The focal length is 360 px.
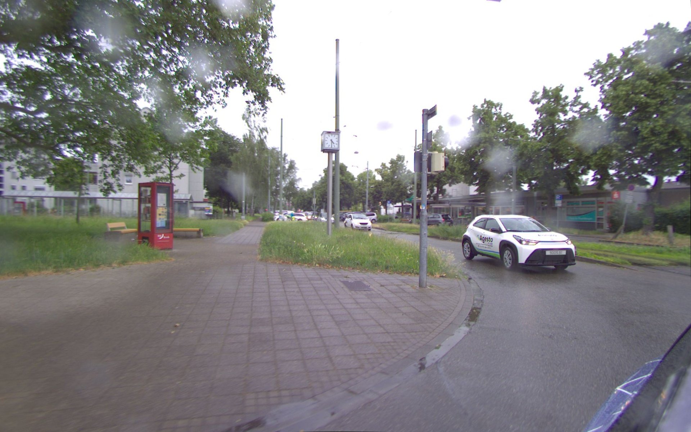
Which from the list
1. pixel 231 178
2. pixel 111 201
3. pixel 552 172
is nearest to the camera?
pixel 552 172

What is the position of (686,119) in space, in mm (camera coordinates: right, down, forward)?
(18249, -4686, 18883)

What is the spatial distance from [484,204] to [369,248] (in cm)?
3411

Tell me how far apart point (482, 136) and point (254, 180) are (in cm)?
4251

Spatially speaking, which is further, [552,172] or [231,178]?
[231,178]

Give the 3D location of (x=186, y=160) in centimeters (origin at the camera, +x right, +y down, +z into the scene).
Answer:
(-1160, -376, 2684)

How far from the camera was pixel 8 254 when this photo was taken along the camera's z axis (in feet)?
27.4

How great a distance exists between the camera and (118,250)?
30.4 ft

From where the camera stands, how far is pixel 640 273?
29.9 feet

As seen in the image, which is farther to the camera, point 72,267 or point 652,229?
point 652,229

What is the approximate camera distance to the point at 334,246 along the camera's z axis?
11648 mm

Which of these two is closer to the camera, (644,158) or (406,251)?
(406,251)

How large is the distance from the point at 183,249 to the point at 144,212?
1777 millimetres

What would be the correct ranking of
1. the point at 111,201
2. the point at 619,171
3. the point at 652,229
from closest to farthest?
1. the point at 652,229
2. the point at 619,171
3. the point at 111,201

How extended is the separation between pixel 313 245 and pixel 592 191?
1243 inches

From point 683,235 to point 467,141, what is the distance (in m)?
21.3

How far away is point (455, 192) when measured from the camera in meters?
55.3

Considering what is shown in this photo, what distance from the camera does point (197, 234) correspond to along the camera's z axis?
1821 cm

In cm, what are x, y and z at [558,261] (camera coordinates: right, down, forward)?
(566, 126, 932)

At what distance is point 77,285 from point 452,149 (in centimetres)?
4023

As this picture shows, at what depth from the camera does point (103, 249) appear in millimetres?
9532

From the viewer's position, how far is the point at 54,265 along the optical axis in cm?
798

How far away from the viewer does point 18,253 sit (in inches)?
351
